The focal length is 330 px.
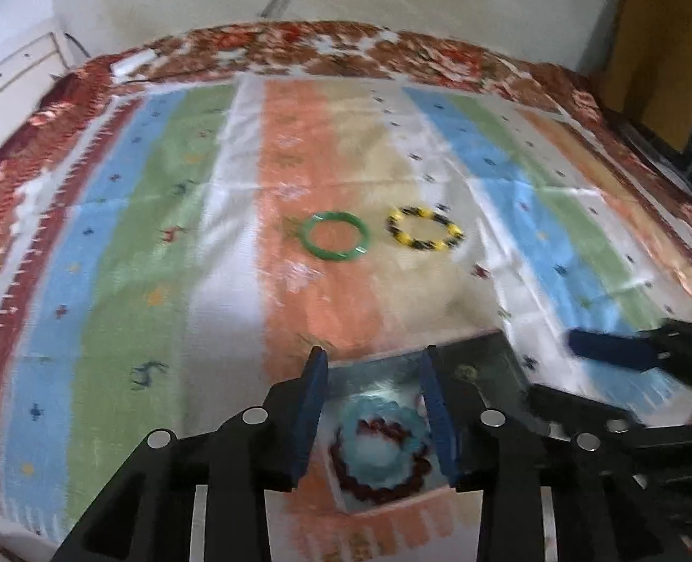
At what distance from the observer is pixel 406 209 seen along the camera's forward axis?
0.385 m

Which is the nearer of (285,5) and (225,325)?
(225,325)

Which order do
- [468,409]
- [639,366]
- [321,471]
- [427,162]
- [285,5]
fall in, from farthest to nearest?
[285,5], [427,162], [321,471], [639,366], [468,409]

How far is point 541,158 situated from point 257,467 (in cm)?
71.7

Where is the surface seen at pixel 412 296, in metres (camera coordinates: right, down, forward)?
(0.064, 0.015, 0.312)

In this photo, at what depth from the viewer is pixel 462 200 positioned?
1.353 feet

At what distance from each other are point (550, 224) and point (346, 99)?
1.486 feet

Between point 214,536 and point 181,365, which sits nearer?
point 214,536

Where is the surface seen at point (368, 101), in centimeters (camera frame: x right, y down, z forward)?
(3.9, -36.4, 59.1)

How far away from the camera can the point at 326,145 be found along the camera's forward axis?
0.467 m

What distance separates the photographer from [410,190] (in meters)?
0.413

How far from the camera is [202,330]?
0.261 metres

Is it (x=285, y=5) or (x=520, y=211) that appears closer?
(x=520, y=211)

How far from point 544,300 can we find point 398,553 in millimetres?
296

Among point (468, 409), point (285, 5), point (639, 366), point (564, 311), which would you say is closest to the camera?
point (468, 409)

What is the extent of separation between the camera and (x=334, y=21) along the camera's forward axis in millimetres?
793

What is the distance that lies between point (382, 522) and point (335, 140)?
0.489m

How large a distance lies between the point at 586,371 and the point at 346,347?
0.248 meters

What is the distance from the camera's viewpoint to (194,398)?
0.728 ft

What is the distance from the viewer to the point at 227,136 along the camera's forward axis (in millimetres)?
463

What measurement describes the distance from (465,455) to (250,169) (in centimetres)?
42.8

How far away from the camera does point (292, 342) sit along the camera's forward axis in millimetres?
268

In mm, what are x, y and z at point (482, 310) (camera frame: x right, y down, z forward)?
(135, 30, 305)
